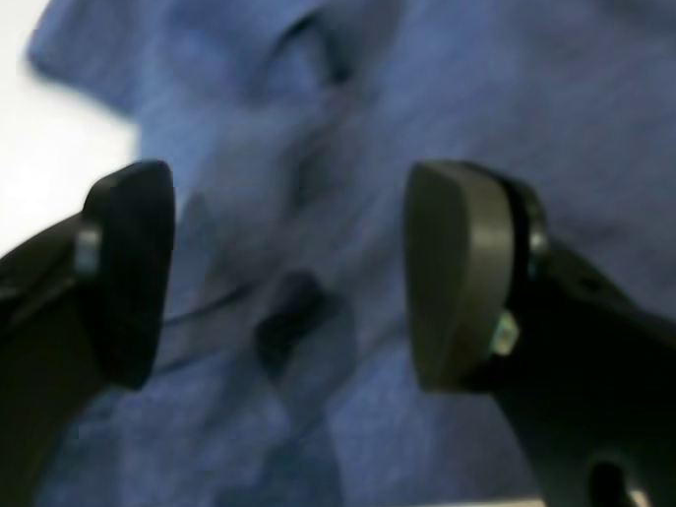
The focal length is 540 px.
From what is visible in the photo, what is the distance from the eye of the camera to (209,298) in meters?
0.170

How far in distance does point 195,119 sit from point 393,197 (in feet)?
0.233

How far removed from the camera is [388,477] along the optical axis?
172 mm

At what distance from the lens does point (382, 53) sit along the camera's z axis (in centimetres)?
18.7

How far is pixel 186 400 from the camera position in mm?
166

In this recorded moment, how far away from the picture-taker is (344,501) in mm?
171

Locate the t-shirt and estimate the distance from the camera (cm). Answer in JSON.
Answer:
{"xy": [299, 443], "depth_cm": 17.1}

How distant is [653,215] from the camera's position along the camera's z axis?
0.623 feet

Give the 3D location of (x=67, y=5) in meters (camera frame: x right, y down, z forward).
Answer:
(-0.093, -0.085, 0.174)

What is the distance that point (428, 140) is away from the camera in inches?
7.33

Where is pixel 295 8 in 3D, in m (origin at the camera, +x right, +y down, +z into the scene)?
(-0.015, -0.084, 0.179)

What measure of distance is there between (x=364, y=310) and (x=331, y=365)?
0.068 feet

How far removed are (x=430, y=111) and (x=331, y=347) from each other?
88mm

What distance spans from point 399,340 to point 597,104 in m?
0.109

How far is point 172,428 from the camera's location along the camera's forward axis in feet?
0.542
